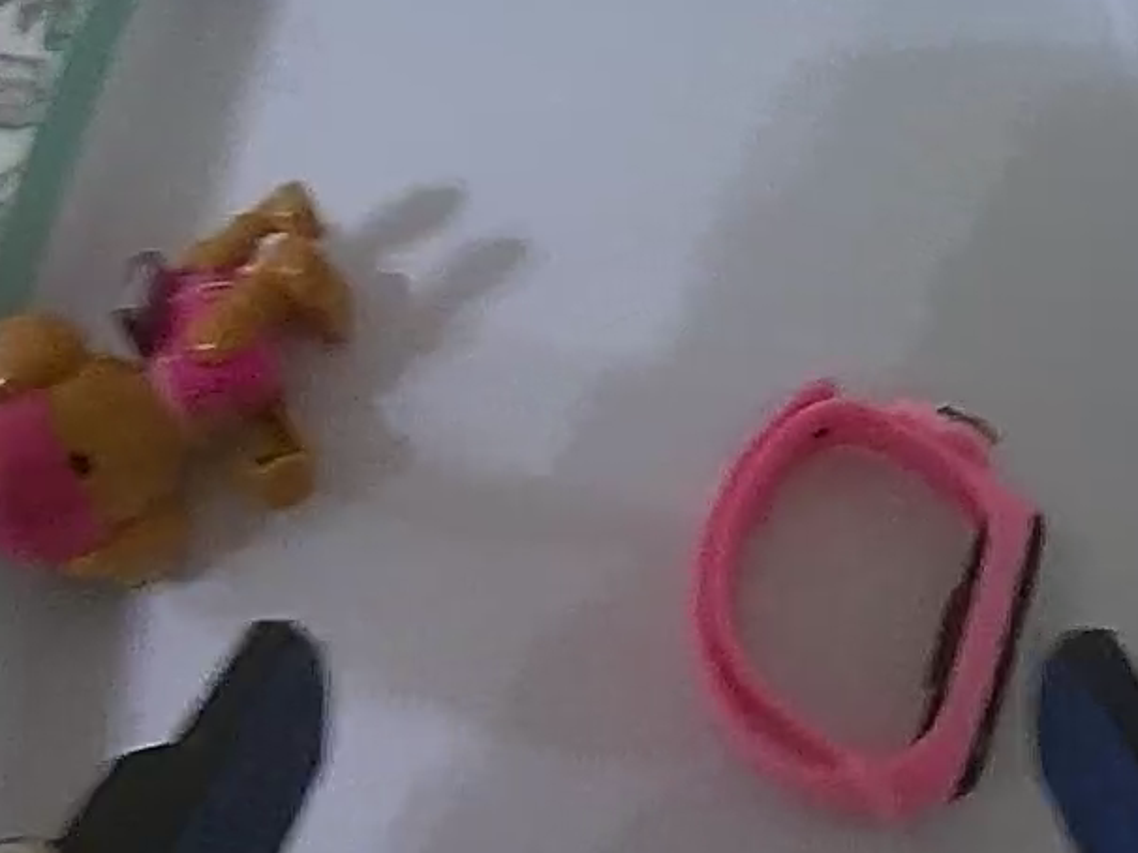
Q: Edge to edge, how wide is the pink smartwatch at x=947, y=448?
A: The width across the pink smartwatch at x=947, y=448 works out to 0.047 m.
